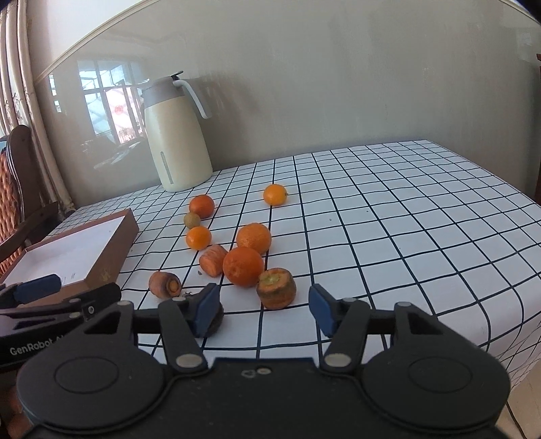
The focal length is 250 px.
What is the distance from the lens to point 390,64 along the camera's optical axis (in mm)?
486

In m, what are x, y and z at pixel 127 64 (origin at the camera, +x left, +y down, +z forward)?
(0.393, -0.472, 0.525)

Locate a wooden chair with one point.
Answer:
[20,189]

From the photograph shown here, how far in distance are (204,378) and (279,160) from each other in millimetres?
586

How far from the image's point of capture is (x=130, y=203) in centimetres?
59.4

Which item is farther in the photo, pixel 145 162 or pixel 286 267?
pixel 145 162

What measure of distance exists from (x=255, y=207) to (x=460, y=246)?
298 mm

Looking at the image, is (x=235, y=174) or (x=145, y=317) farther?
(x=235, y=174)

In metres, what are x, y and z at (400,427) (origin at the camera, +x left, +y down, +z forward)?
(-0.027, 0.040, 0.033)

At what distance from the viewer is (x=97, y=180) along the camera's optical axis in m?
0.713

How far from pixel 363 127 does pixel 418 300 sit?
536 millimetres

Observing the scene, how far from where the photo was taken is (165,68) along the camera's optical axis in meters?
0.537

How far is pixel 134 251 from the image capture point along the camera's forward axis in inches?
14.39

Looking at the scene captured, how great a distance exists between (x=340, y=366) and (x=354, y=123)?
644 mm

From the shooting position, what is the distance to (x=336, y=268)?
0.239 metres

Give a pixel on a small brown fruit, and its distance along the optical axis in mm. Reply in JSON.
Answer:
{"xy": [192, 220], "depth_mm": 370}

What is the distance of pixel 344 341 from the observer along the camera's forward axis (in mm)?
65

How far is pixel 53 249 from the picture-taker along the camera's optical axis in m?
0.403
